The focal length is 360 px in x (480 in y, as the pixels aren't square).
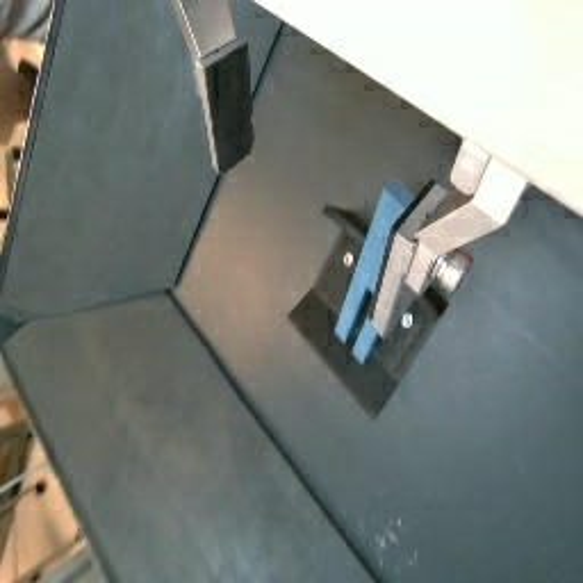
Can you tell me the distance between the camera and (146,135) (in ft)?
1.402

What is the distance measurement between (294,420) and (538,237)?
286mm

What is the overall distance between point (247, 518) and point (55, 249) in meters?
0.357

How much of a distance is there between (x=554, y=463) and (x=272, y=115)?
1.260 feet

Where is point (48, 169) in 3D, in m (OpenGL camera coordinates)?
(-0.285, 0.111, -0.426)

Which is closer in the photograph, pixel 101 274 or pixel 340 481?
pixel 340 481

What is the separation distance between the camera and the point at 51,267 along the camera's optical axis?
47.5 centimetres

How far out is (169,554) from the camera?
0.390m

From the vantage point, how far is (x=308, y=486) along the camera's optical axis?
0.427 meters

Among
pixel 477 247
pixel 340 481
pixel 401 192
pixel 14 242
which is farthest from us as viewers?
pixel 14 242

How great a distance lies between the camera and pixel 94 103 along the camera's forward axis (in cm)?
40.6

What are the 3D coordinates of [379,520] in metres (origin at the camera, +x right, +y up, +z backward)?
(0.103, -0.188, -0.387)

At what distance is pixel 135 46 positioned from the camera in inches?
15.33

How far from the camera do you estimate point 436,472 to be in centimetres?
35.5

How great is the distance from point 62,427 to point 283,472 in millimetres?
281

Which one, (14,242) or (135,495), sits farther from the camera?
(14,242)

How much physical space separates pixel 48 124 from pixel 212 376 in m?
0.297

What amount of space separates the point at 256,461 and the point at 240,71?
36.2cm

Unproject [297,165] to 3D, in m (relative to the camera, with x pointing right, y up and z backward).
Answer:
(0.014, 0.109, -0.408)

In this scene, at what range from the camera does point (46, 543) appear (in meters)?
2.249

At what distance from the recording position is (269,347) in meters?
0.442

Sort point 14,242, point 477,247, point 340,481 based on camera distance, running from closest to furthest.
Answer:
point 477,247 → point 340,481 → point 14,242

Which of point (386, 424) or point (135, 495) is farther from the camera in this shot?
point (135, 495)
